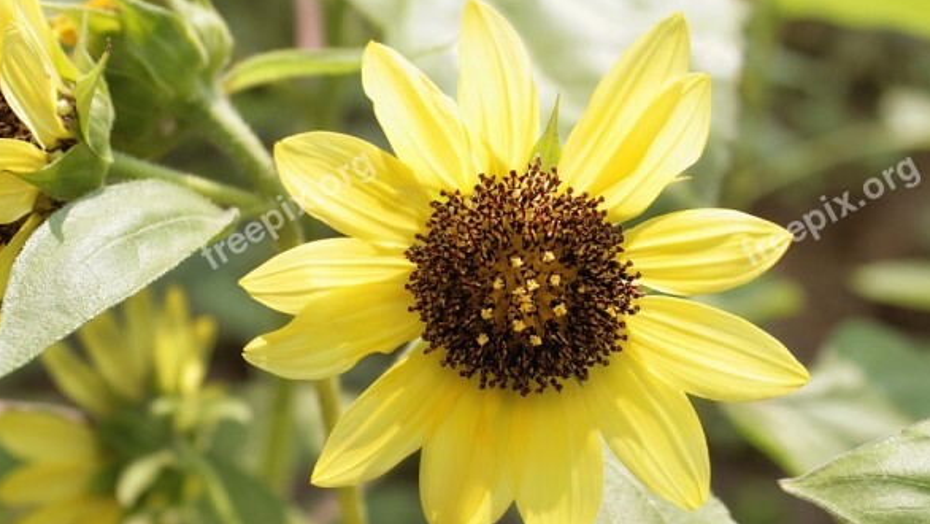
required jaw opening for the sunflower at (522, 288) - 102 mm
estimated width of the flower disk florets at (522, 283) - 43 mm
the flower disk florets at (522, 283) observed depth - 348 mm
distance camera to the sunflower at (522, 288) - 347 mm
